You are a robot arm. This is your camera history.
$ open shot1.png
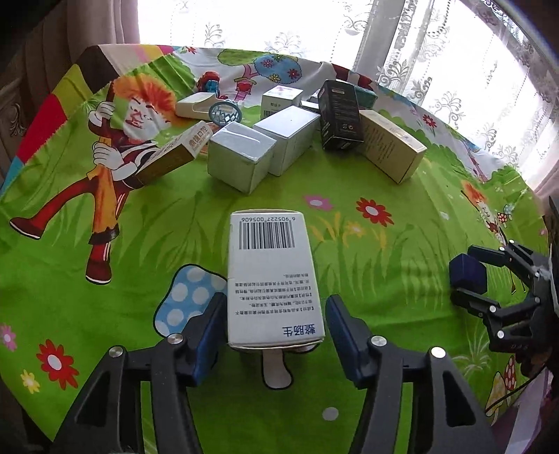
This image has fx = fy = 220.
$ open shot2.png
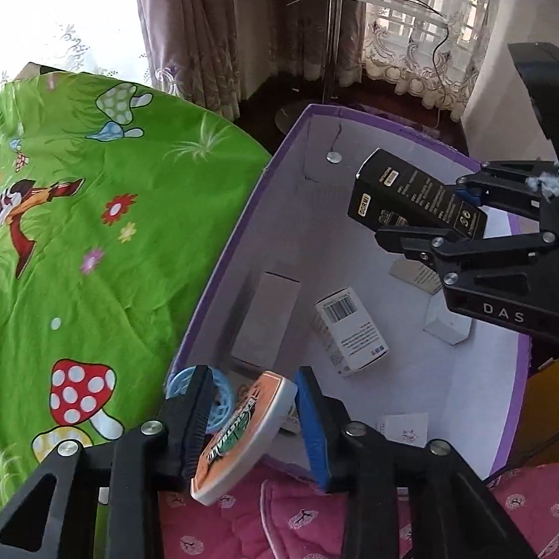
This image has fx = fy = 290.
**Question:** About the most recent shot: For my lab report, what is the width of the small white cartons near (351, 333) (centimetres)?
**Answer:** 4.8 cm.

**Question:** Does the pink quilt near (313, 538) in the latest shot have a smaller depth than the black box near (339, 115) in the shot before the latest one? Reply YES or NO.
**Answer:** YES.

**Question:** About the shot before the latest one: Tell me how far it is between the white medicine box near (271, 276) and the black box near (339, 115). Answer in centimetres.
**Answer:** 19.0 cm.

